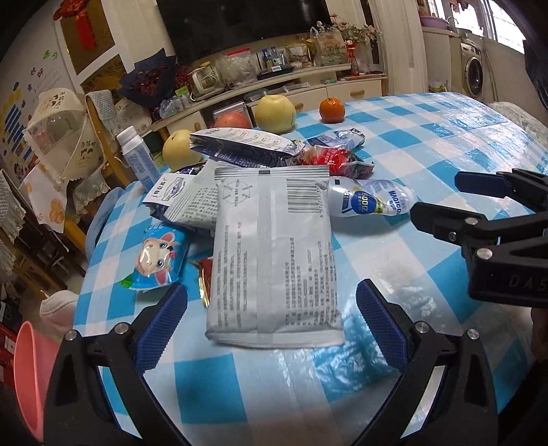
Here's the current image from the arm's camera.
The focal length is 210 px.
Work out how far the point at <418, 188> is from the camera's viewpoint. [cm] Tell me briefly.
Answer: The point at <418, 188> appears at a camera distance of 19.6 centimetres.
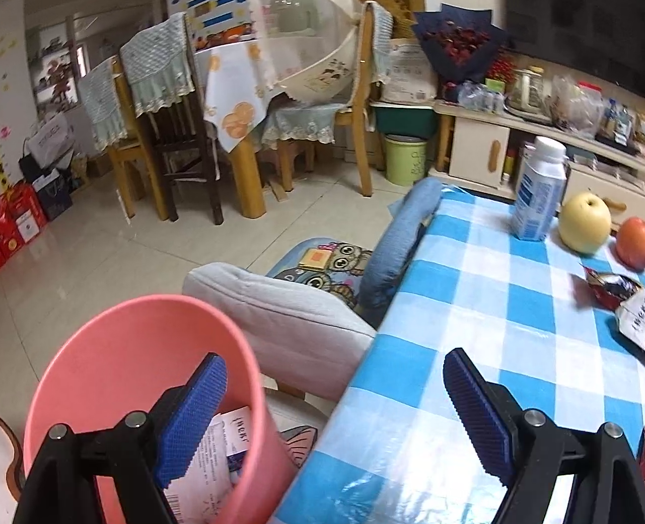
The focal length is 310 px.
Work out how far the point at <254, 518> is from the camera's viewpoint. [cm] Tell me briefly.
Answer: The point at <254, 518> appears at a camera distance of 13.4 centimetres.
